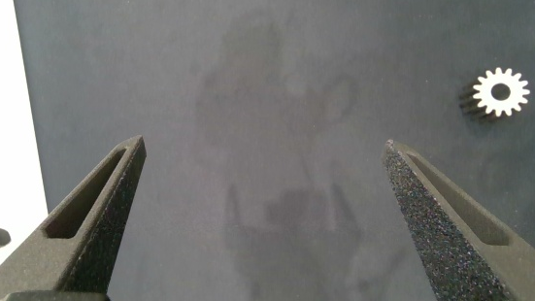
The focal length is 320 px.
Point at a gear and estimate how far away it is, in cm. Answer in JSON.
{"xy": [495, 79], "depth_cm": 26.8}
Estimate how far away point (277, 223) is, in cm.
31.4
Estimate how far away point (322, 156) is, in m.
0.31
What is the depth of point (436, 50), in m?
0.30
